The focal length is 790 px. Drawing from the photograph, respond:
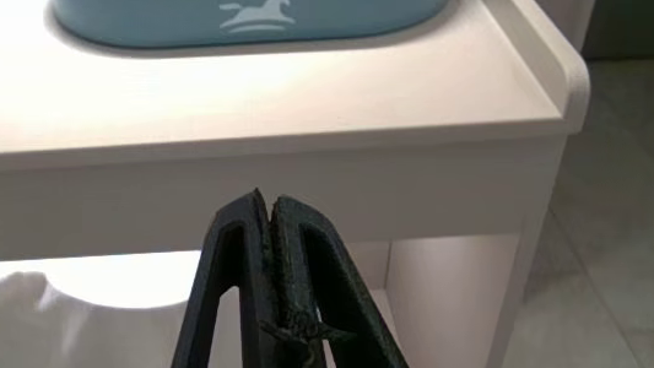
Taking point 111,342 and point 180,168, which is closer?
point 180,168

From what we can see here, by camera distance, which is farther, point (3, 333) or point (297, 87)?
point (3, 333)

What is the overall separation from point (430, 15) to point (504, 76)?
10.4 centimetres

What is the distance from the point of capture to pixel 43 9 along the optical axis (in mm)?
666

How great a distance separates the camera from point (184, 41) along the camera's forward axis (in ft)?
2.016

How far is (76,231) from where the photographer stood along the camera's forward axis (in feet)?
1.789

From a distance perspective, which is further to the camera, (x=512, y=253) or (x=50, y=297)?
(x=50, y=297)

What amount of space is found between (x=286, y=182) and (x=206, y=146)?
0.061 meters

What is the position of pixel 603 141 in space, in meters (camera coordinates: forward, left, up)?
(2.039, -0.643, 0.094)

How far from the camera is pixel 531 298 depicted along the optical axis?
5.382 feet

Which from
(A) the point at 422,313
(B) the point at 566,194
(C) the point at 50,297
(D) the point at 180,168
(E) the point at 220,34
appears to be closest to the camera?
(D) the point at 180,168

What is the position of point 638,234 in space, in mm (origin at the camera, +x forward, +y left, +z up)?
(1806, -649, -114)

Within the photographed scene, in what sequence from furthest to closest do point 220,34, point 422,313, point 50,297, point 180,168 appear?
point 422,313, point 50,297, point 220,34, point 180,168

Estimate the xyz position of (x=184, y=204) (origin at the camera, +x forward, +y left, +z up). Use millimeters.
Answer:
(543, 100, -14)

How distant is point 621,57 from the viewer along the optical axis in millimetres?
2469

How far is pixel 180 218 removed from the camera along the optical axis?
1.807ft

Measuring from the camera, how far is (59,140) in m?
0.509

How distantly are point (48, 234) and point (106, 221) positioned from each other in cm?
4.4

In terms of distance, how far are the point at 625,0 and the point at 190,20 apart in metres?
2.044

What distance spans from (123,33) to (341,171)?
0.683 ft

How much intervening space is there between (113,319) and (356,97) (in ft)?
1.112

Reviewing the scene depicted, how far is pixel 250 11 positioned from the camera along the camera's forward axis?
60.9 centimetres

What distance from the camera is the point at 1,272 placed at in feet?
2.459
